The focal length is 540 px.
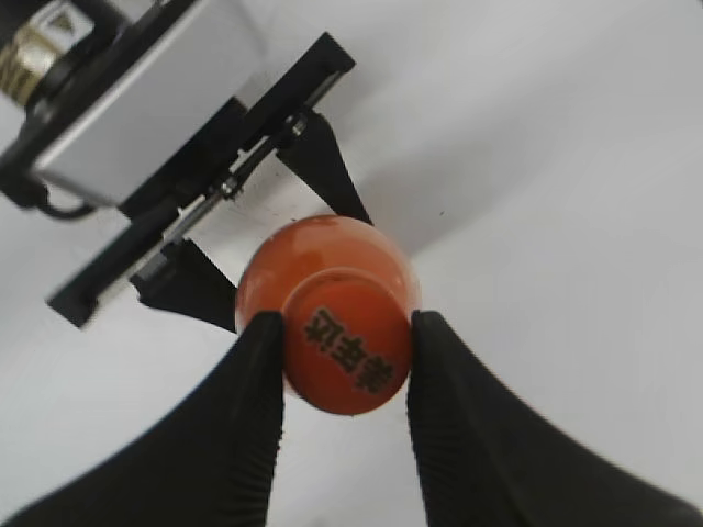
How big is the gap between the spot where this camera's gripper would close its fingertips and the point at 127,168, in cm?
7.7

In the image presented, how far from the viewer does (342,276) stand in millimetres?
118

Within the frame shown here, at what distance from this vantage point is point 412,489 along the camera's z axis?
366mm

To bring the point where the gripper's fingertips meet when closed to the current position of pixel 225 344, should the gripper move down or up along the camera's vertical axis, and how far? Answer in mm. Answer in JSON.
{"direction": "down", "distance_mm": 40}

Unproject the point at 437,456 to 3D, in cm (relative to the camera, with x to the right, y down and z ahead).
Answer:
(1.4, 3.6, 9.2)

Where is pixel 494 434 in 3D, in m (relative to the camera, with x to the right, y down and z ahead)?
(0.019, 0.026, 0.074)

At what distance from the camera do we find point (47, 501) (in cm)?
6.0

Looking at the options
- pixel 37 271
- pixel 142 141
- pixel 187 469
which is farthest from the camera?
pixel 37 271

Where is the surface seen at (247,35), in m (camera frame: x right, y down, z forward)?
(-0.029, -0.056, 0.146)

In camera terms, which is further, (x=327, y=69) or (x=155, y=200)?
(x=327, y=69)

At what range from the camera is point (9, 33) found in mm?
183

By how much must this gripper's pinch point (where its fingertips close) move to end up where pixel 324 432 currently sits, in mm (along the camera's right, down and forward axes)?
(-18, 100, 238)

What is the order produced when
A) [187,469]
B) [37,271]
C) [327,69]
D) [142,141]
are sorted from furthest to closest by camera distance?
1. [37,271]
2. [327,69]
3. [142,141]
4. [187,469]

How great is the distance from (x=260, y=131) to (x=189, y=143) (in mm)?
36

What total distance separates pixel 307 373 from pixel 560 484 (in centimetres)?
5.9

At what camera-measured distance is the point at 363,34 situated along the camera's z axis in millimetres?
351

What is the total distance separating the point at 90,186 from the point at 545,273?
0.996ft

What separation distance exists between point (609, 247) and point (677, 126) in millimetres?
94

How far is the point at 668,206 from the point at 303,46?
0.269 m

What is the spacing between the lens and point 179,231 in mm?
227

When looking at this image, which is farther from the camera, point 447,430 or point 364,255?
point 364,255

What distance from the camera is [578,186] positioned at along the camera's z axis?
0.367m

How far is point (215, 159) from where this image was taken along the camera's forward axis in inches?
7.83

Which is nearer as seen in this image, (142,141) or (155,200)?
(142,141)

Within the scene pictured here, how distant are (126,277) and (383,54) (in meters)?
0.219

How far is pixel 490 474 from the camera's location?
0.064 metres

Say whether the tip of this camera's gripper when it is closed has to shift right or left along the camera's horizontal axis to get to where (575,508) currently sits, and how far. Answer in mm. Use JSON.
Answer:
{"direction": "right", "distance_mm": 24}
